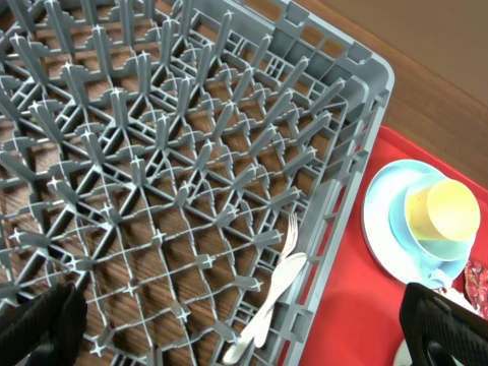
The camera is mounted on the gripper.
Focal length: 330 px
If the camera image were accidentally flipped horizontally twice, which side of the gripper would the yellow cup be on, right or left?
Right.

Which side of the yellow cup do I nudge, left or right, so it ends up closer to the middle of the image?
Right.

